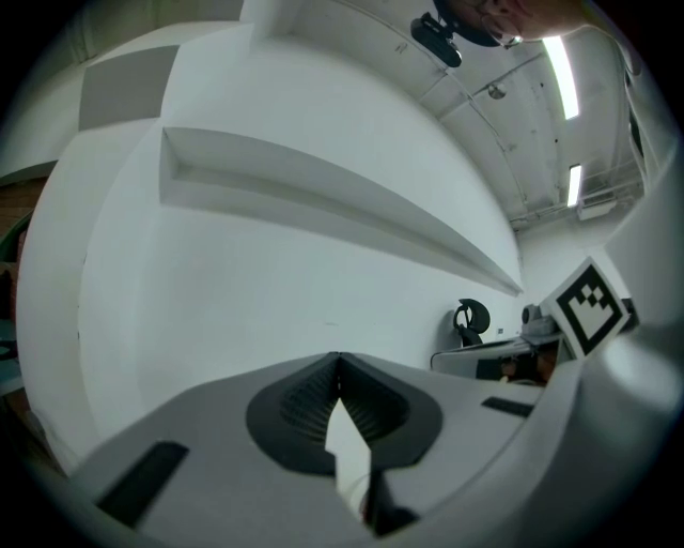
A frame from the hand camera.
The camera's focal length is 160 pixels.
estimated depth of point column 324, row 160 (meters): 0.37
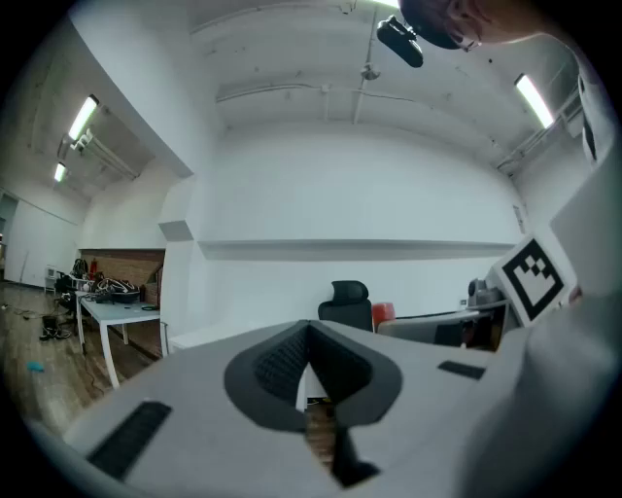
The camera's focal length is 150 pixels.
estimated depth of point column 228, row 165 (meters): 1.33
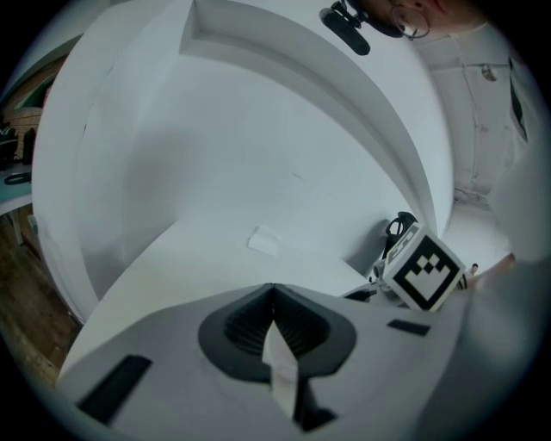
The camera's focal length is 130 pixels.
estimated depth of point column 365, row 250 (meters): 0.75
